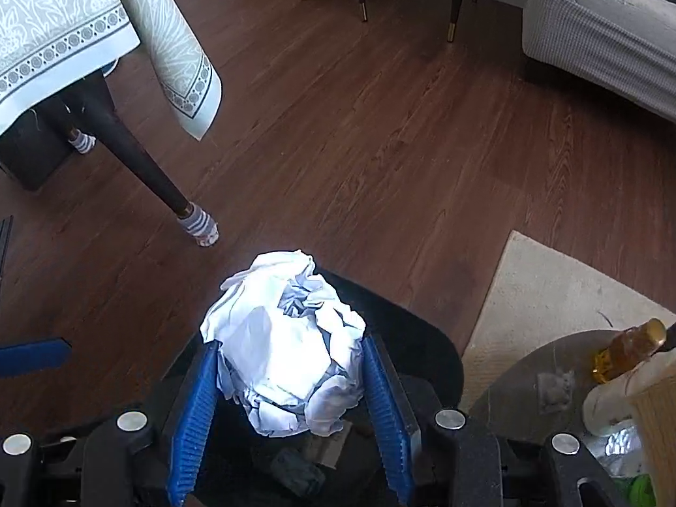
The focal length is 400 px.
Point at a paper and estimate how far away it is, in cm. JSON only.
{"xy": [289, 363], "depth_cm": 10.3}
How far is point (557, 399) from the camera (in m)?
0.37
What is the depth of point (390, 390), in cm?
8.6
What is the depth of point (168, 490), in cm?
6.0
